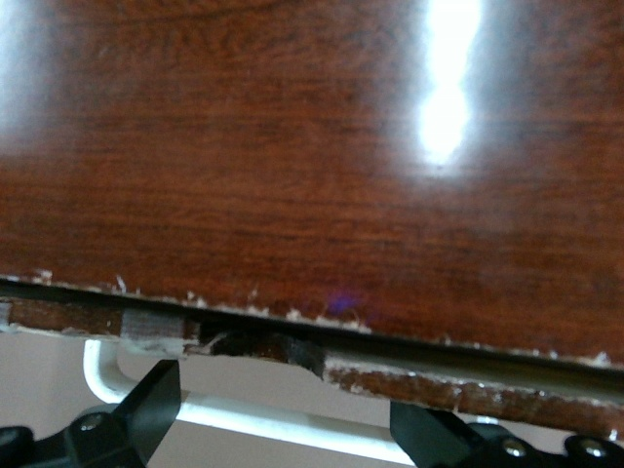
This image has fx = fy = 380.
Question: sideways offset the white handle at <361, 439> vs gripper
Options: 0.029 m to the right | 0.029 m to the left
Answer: 0.029 m to the right

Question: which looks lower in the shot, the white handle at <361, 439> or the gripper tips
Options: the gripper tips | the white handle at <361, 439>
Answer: the white handle at <361, 439>

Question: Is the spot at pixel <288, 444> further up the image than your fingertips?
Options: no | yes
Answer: no

